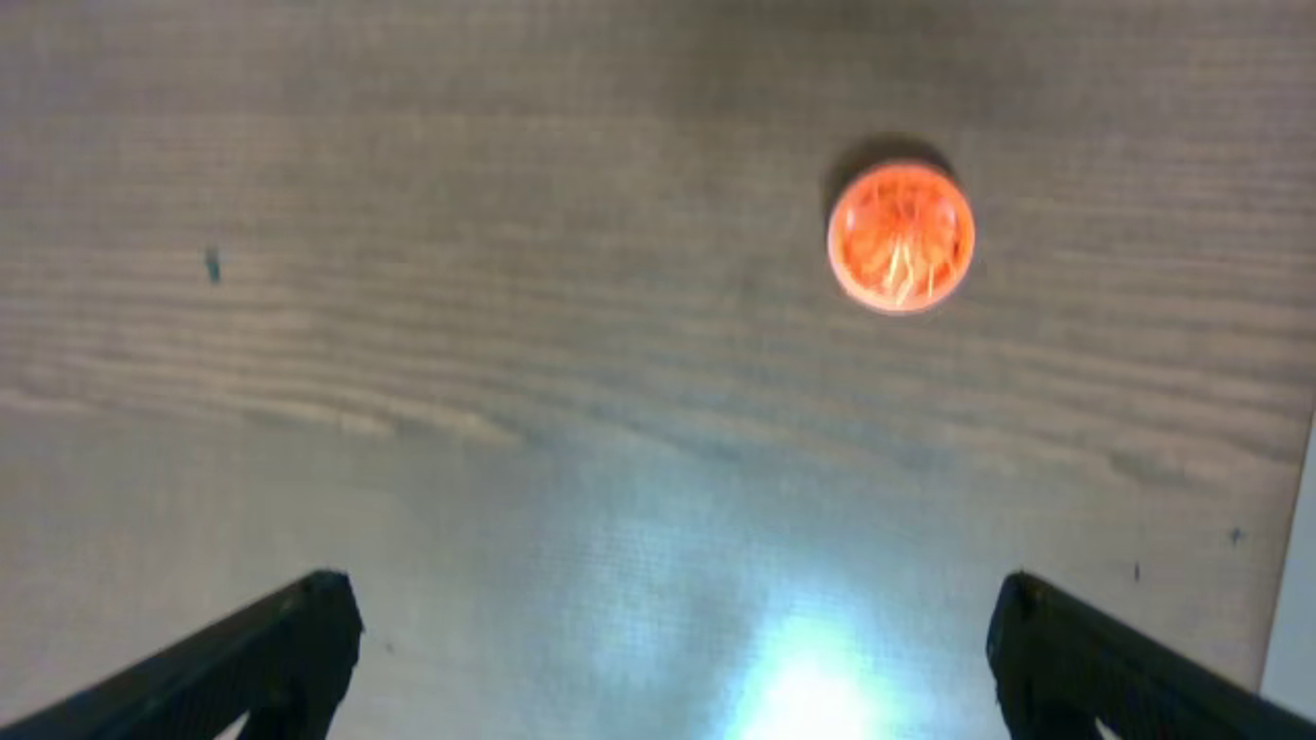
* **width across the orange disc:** 5.1 cm
